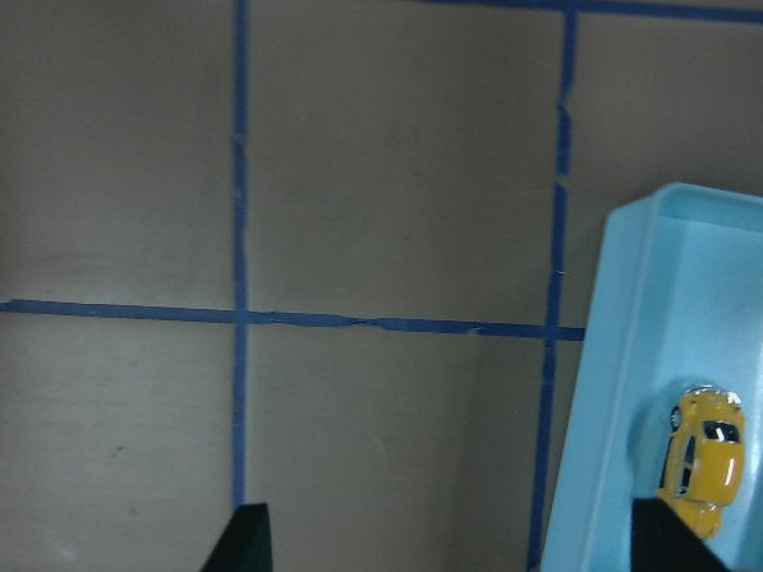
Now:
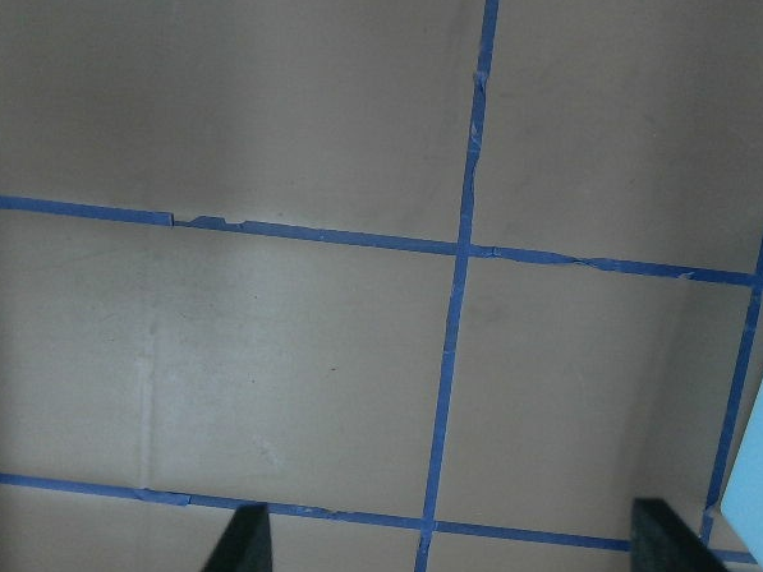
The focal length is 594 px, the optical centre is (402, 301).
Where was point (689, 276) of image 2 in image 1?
[478, 331]
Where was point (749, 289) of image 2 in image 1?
[542, 341]
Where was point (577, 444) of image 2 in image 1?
[383, 513]
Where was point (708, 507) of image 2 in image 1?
[530, 570]
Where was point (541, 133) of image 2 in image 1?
[308, 194]
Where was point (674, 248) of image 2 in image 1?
[458, 303]
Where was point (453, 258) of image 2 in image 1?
[232, 326]
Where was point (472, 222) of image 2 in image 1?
[247, 288]
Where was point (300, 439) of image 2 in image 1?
[93, 524]
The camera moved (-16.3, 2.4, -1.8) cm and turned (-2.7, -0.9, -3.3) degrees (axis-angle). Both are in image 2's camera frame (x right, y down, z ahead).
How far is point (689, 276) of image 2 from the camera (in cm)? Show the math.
Match in image 1: (478, 331)
Lens distortion: small
Without the rotation = (478, 331) rotated by (2.7, 0.9, 3.3) degrees = (486, 308)
Shift in x = 486 - 689 = -203 px
Pixels from centre = 486 - 402 = 84 px
Depth = (focal length · move right - pixels from centre · move ahead) / shift = (594 · (-16.3) - 84 · (-1.8)) / (-203) = (-9682.2 - (-151.2)) / (-203) = -9531 / (-203) = 47.0 cm
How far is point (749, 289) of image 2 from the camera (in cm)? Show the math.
Match in image 1: (542, 341)
Lens distortion: small
Without the rotation = (542, 341) rotated by (2.7, 0.9, 3.3) degrees = (550, 321)
Shift in x = 550 - 749 = -199 px
Pixels from centre = 550 - 402 = 148 px
Depth = (focal length · move right - pixels from centre · move ahead) / shift = (594 · (-16.3) - 148 · (-1.8)) / (-199) = (-9682.2 - (-266.4)) / (-199) = -9415.8 / (-199) = 47.3 cm
